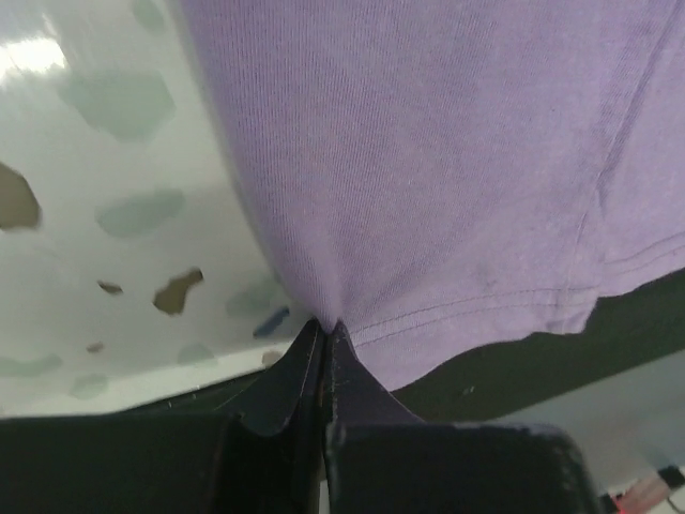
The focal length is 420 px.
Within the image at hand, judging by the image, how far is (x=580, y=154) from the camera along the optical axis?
131mm

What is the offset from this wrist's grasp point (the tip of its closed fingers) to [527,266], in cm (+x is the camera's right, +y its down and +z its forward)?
(7.6, -2.2, 1.2)

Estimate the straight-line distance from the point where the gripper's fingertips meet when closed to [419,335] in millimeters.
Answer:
41

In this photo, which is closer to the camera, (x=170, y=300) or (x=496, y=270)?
(x=170, y=300)

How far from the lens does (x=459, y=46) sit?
0.320 feet

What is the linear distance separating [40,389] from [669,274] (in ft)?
0.87

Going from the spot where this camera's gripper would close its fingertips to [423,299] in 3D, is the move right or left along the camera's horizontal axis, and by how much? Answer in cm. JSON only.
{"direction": "right", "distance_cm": 3.6}

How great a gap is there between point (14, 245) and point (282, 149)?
0.07 m

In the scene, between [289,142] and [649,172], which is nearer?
[289,142]

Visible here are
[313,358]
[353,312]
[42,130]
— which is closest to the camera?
[42,130]

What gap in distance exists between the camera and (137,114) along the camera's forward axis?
0.282 ft

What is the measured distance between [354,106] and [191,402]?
123 mm

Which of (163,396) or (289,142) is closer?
(289,142)

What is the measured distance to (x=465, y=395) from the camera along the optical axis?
0.710ft

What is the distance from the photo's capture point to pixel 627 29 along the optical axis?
0.355 ft

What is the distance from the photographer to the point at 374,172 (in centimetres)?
11.4

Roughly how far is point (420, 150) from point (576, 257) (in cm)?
9.1

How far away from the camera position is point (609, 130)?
5.07 inches

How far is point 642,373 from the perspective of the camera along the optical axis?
0.934 feet

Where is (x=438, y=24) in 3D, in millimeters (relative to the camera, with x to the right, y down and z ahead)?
(20, -53, 93)

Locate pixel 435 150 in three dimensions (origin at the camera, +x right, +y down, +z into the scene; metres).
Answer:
(0.024, -0.030, 0.115)

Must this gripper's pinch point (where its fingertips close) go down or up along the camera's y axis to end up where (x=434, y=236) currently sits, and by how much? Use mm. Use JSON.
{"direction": "up", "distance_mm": 32}

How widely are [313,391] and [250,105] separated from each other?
63 mm

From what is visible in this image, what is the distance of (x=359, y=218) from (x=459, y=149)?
0.112ft

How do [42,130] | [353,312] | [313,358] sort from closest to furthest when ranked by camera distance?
[42,130] → [313,358] → [353,312]

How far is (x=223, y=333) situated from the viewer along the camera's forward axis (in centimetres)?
13.8

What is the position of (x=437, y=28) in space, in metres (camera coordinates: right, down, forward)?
(0.020, -0.052, 0.093)
